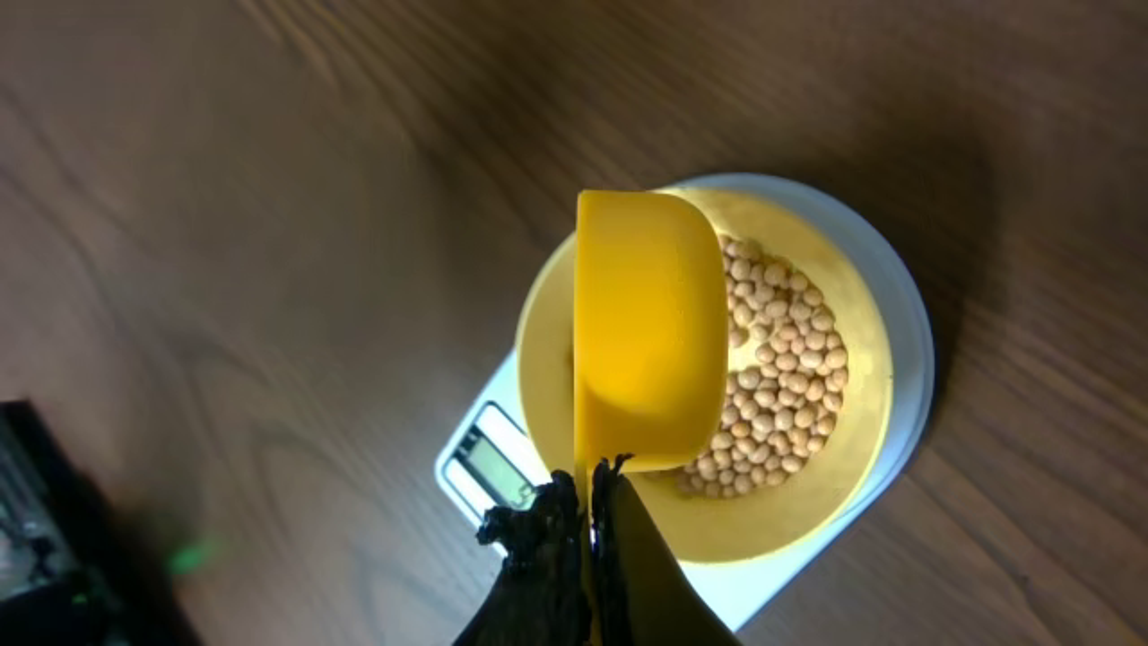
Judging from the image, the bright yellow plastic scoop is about 6 centimetres long.
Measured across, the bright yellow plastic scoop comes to 3 centimetres.
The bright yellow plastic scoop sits 12 centimetres from the camera.
